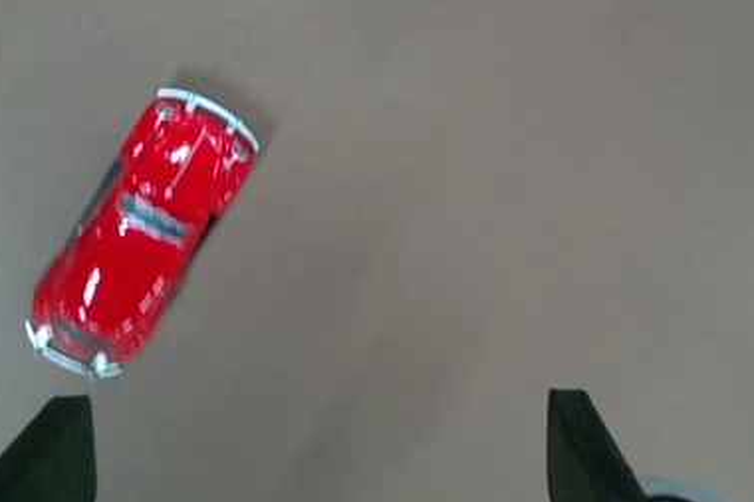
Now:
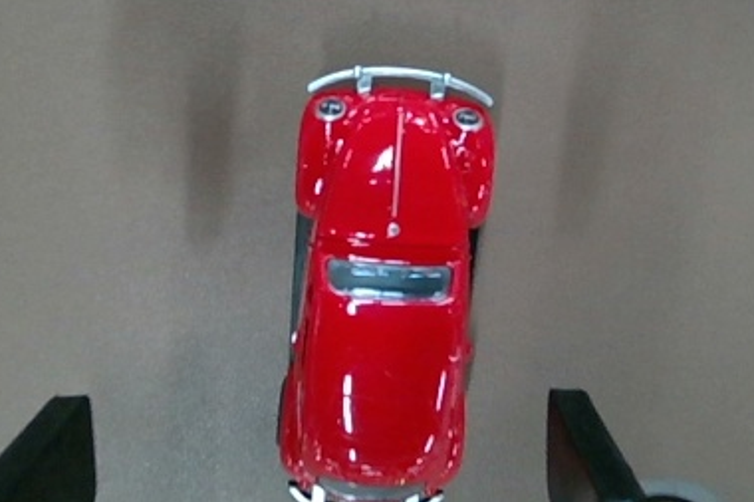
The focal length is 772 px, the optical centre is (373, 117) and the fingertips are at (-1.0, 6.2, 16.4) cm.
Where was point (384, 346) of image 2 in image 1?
[131, 258]
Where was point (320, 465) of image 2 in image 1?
[57, 312]
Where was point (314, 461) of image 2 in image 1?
[55, 308]
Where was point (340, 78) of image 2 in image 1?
[178, 95]
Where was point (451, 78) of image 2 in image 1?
[240, 124]
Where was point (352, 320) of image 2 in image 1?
[120, 235]
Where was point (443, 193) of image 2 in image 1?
[206, 187]
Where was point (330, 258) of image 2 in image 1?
[125, 192]
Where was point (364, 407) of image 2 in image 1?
[101, 290]
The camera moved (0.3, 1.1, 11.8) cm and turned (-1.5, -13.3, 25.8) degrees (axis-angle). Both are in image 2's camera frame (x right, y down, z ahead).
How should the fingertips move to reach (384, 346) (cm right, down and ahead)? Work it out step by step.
Match in image 1: (131, 258)
Lens distortion: small
Without the rotation = (131, 258) rotated by (1.5, 13.3, -25.8) degrees = (389, 282)
Shift in y = 282 - 346 = -64 px
Pixels from centre = 282 - 117 = 165 px
Depth = (focal length * move down - pixels from centre * move ahead) / shift = (772 * 1.1 - 165 * 11.8) / (-64) = (849.2 - 1947) / (-64) = -1097.8 / (-64) = 17.2 cm
Right of the camera = (x - centre x) * depth / focal length = (384 - 373) * 17.2 / 772 = 0.2 cm
Down from the camera = (y - centre y) * depth / focal length = (346 - 117) * 17.2 / 772 = 5.1 cm
From the fingertips = (right, down, depth) - fingertips = (0.2, 5.1, 17.2) - (-1.0, 6.2, 16.4) = (1.2, -1.1, 0.8) cm
Between the fingers? maybe
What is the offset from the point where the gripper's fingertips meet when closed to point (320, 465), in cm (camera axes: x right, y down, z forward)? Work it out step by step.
Match in image 1: (57, 312)
Lens distortion: small
Without the rotation = (57, 312) rotated by (1.5, 13.3, -25.8) degrees = (350, 355)
Shift in y = 355 - 465 = -110 px
Pixels from centre = 355 - 117 = 238 px
Depth = (focal length * move down - pixels from centre * move ahead) / shift = (772 * 1.1 - 238 * 11.8) / (-110) = (849.2 - 2808.4) / (-110) = -1959.2 / (-110) = 17.8 cm
Right of the camera = (x - centre x) * depth / focal length = (320 - 373) * 17.8 / 772 = -1.2 cm
Down from the camera = (y - centre y) * depth / focal length = (465 - 117) * 17.8 / 772 = 8.0 cm
From the fingertips = (right, down, depth) - fingertips = (-1.2, 8.0, 17.8) - (-1.0, 6.2, 16.4) = (-0.2, 1.8, 1.4) cm
Between the fingers? no
